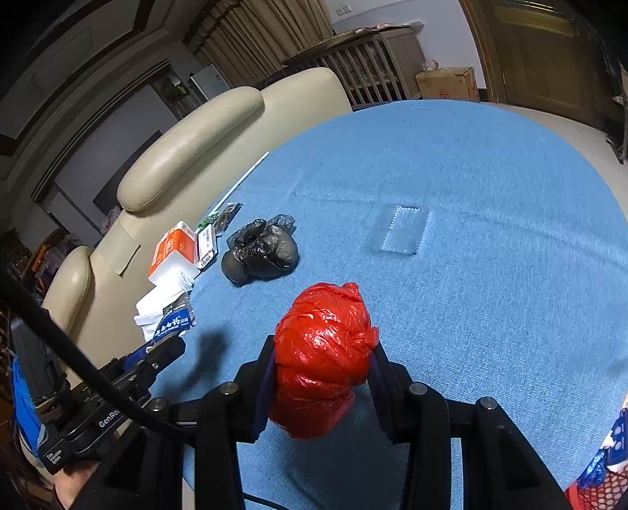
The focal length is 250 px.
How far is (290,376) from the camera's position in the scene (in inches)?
3.68

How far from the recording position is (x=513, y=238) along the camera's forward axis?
190mm

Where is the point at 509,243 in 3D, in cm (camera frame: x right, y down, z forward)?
(19.5, -1.6, 18.9)

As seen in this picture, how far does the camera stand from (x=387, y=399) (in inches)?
2.73

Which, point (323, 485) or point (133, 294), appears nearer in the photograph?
point (323, 485)

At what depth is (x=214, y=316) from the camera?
0.33m

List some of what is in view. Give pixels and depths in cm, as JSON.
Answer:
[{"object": "upright red bag", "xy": [321, 354], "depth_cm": 9.2}]

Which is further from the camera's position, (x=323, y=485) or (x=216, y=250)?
(x=216, y=250)

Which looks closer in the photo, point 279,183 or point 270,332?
point 270,332

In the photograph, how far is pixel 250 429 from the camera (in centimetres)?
6.0

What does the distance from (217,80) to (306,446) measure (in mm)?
4805

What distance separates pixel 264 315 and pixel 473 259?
0.778 feet

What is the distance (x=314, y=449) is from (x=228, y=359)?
0.15 metres

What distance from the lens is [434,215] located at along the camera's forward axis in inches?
10.20

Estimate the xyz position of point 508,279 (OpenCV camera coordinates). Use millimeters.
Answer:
(175, 18, 170)

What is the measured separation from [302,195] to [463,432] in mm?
411

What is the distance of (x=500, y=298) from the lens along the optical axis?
165mm

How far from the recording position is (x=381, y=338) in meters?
0.20
